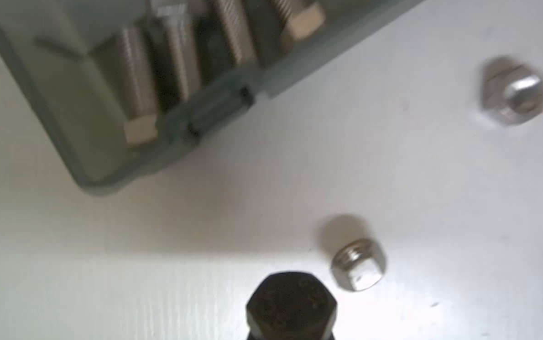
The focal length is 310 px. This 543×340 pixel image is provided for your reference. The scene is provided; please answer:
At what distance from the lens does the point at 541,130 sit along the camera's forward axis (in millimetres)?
143

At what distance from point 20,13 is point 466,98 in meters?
0.18

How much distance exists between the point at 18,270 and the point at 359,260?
0.17 m

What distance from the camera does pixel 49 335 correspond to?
16.1 cm

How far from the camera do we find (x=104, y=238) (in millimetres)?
157

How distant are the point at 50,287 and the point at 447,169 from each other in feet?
0.67

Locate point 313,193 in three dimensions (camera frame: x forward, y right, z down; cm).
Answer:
(15.0, 2.1, 1.1)

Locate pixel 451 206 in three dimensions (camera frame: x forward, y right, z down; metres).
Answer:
(0.147, 0.090, 0.017)

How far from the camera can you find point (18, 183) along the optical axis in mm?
158

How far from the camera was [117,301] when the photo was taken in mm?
159

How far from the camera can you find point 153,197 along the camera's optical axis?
0.15 metres

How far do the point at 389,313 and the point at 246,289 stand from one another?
74mm

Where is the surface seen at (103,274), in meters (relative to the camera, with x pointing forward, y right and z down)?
(0.158, -0.083, 0.049)

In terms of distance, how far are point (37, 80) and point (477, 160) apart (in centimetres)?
18.8

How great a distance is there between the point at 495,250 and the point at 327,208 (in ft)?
0.29

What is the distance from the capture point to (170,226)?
15.5 centimetres

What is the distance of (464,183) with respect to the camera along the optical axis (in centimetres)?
14.6

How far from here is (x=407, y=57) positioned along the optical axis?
0.473 feet
